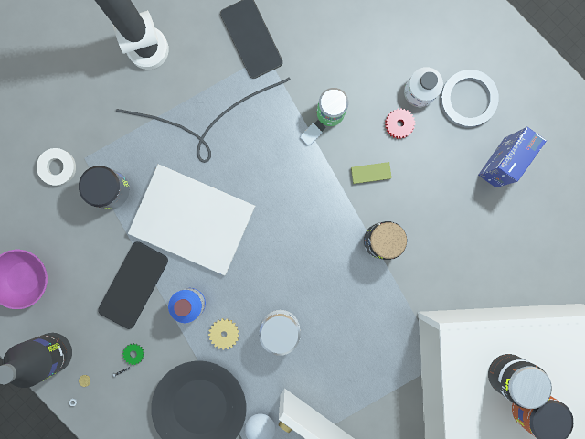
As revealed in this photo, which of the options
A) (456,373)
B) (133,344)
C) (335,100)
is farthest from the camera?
(133,344)

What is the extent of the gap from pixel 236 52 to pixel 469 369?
73.7 centimetres

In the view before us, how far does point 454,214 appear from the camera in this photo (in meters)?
1.791

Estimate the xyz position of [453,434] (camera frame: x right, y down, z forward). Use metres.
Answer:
(0.260, 0.347, 1.521)

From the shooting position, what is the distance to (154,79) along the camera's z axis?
179.7 cm

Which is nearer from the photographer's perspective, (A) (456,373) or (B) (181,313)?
(A) (456,373)

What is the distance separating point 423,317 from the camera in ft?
5.605

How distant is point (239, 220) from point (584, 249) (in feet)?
2.157

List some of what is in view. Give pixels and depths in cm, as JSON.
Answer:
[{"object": "box", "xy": [512, 157], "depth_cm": 161.6}, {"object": "bottle", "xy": [36, 360], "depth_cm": 157.5}]

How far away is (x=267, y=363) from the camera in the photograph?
1782mm

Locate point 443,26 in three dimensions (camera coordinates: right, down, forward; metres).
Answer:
(0.289, -0.368, 1.800)

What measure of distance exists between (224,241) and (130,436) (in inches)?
16.11

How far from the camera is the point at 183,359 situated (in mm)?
1783

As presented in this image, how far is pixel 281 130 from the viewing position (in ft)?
5.885

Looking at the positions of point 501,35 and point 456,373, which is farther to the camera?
point 501,35

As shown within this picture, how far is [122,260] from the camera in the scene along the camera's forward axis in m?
1.788

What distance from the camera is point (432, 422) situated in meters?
1.769

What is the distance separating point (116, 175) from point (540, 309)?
31.43 inches
